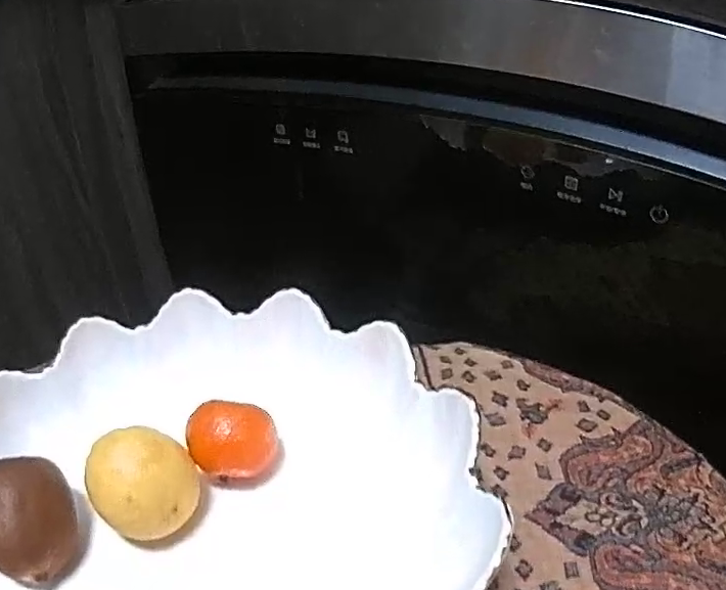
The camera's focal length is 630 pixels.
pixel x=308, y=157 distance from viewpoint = 46.9 centimetres
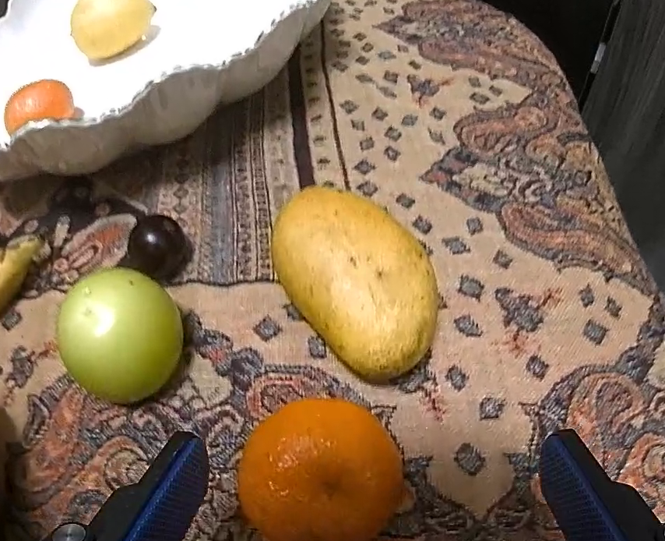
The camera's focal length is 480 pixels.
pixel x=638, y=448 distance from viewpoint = 14.3 centimetres
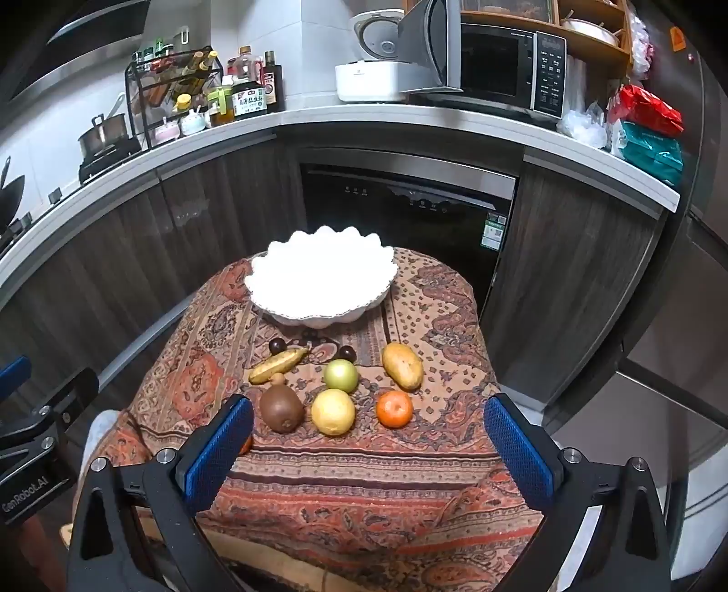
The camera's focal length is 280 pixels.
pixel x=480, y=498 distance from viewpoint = 23.8 centimetres
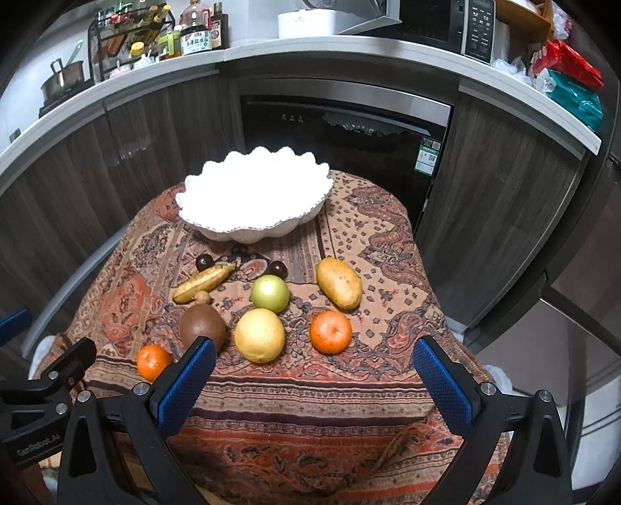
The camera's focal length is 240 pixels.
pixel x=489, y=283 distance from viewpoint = 55.6 centimetres
